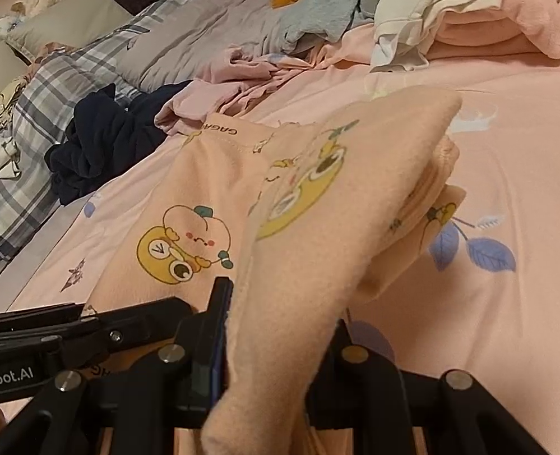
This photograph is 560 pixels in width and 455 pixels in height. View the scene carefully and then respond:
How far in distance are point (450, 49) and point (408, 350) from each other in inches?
15.44

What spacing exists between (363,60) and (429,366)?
433mm

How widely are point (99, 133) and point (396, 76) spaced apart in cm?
48.0

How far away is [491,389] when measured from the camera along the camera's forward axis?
148mm

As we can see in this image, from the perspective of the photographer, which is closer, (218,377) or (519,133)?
(218,377)

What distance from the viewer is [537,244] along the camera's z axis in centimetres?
18.5

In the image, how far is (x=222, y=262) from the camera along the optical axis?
170mm

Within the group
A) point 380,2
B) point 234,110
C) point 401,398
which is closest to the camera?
point 401,398

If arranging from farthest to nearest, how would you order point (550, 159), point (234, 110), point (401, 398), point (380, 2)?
point (234, 110) → point (380, 2) → point (550, 159) → point (401, 398)

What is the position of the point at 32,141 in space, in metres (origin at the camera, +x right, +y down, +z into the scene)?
(-0.564, -0.188, 0.620)

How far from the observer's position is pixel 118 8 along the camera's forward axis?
38.60 inches

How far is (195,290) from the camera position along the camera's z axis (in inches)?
6.31

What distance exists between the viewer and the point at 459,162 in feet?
0.870

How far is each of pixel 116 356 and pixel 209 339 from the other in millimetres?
66

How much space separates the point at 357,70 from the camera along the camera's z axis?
1.493 ft

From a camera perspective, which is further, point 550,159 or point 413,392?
point 550,159

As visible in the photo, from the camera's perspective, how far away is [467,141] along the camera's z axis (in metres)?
0.279

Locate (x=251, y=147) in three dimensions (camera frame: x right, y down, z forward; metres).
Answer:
(-0.017, -0.048, 0.204)

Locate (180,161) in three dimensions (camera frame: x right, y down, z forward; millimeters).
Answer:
(-57, -38, 191)

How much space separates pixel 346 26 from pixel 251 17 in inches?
17.32

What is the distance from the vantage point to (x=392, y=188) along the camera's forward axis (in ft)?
0.222

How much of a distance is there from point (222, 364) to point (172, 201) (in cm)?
11.8

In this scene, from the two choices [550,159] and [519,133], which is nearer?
[550,159]
